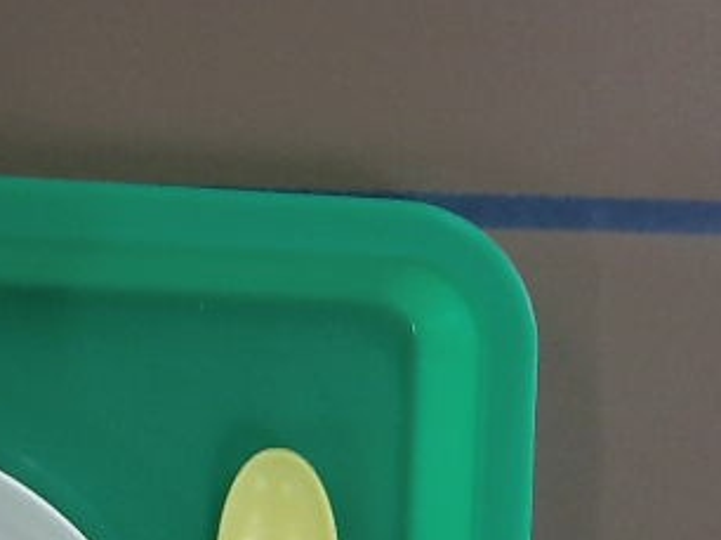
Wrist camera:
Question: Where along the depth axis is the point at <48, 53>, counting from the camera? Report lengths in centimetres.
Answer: 30.0 cm

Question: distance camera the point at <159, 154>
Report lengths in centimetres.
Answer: 30.3 cm

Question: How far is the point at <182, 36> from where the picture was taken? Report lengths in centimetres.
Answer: 30.7 cm

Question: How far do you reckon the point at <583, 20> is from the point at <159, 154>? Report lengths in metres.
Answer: 0.129 m

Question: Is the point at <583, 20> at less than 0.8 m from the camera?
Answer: yes

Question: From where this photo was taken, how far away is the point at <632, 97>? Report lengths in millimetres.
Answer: 330 mm

